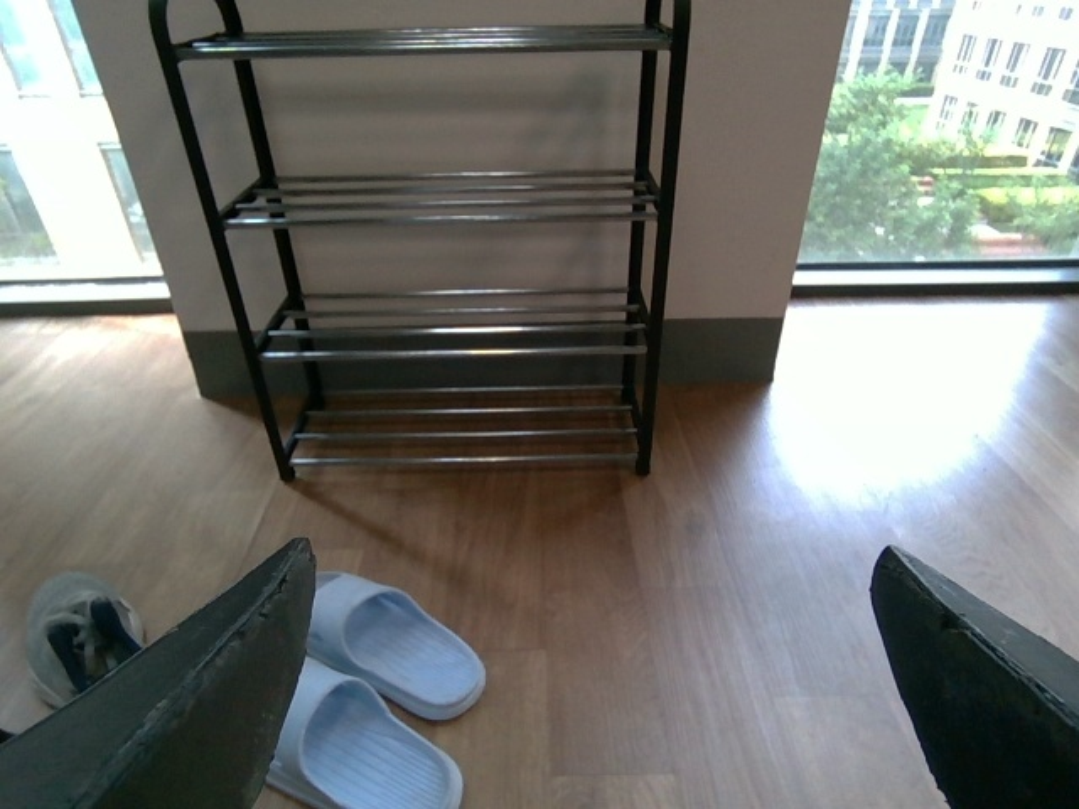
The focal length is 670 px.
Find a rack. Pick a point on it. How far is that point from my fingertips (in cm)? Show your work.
Where the fingertips would meet: pixel (592, 563), depth ≈ 10.0 cm
Rack: pixel (466, 420), depth ≈ 102.6 cm
Forward = object depth − fingertip depth = 102.6 − 10.0 = 92.6 cm
Right of the fingertips ≈ -12.0 cm
Down from the fingertips ≈ -1.1 cm
Straight-line distance = √(forward² + right² + down²) = √(92.6² + (-12.0)² + (-1.1)²) = 93.4 cm
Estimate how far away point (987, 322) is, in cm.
129.6
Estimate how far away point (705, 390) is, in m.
1.094
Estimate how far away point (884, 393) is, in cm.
108.2
